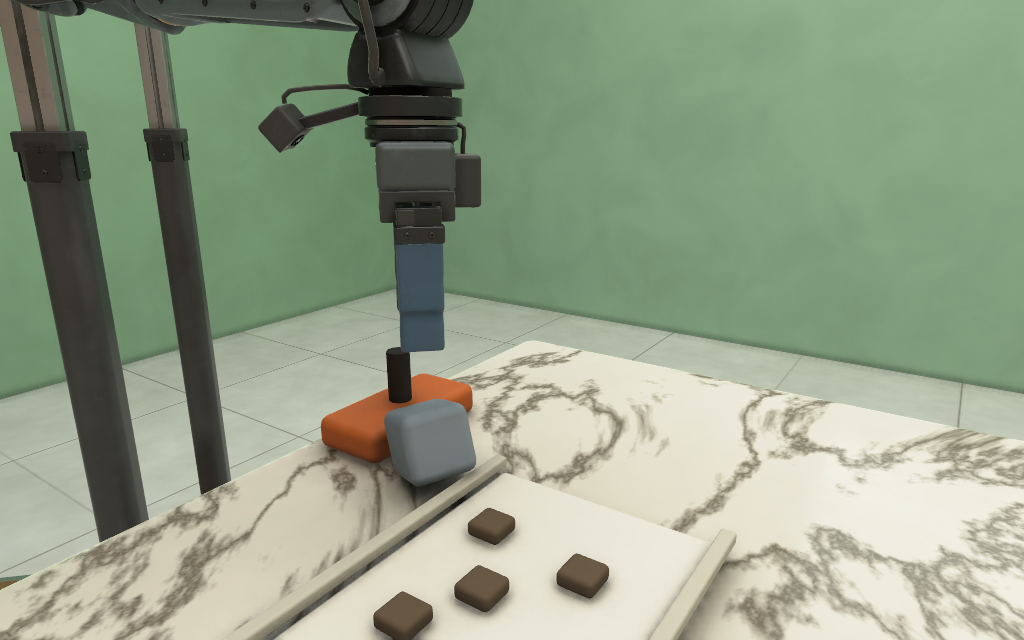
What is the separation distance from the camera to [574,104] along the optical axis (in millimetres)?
3331

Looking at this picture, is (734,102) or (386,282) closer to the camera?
(734,102)

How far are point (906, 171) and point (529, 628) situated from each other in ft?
9.28

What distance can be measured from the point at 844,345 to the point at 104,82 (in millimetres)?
3238

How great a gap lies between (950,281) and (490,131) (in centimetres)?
228.3

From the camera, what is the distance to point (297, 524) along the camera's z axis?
445 millimetres

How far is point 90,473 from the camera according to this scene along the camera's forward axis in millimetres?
809

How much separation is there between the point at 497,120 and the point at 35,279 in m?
2.24

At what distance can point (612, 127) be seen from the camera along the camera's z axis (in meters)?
3.25

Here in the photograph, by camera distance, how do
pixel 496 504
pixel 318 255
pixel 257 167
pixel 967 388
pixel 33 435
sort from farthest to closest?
pixel 318 255, pixel 257 167, pixel 967 388, pixel 33 435, pixel 496 504

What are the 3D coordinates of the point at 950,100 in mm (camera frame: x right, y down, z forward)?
(1623, -812, 2472)

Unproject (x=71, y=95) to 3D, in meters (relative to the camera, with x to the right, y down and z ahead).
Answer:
(-1.693, -0.863, 2.568)

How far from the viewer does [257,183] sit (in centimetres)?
329.0

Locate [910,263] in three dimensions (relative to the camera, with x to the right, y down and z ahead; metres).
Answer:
(1.592, -0.226, 2.667)

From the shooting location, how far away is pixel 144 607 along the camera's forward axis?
0.37m

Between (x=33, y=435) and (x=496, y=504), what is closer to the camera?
(x=496, y=504)

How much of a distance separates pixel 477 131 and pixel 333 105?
0.79 meters

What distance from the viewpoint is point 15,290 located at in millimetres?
2516

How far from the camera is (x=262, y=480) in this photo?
0.50 meters

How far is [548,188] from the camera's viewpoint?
3528 millimetres

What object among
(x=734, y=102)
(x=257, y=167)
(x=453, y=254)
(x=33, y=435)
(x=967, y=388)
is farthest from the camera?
(x=453, y=254)

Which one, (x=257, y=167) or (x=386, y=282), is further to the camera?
(x=386, y=282)

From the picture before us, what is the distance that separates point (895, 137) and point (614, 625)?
2.81 metres
